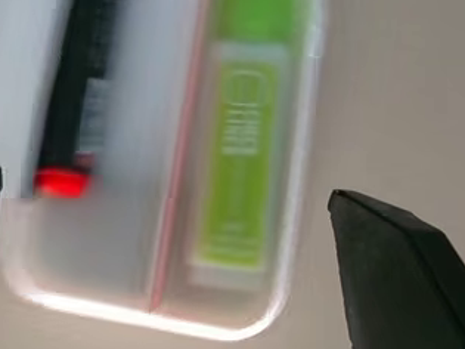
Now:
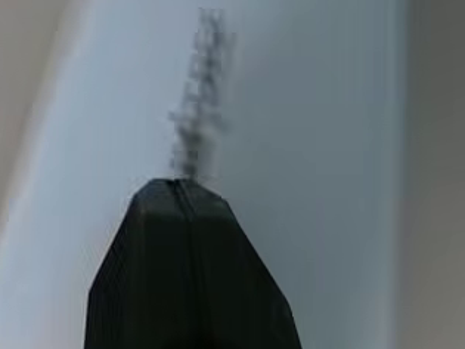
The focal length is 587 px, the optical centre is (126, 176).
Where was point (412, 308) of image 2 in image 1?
[348, 141]
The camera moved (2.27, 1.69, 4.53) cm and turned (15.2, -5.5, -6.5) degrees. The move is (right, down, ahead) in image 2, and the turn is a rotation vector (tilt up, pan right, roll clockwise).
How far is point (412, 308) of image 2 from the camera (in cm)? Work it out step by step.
Match in image 1: (348, 141)
Lens distortion: small
With the camera's turn undone = (348, 141) rotated by (-15.2, 5.5, 6.5) degrees = (416, 331)
Shift in y = 331 - 308 = 23 px
Pixels from centre = 331 - 176 = 155 px
Depth = (focal length * move down - pixels from centre * move ahead) / shift = (587 * 1.69 - 155 * 4.53) / 23 = (992.03 - 702.15) / 23 = 289.88 / 23 = 12.6 cm
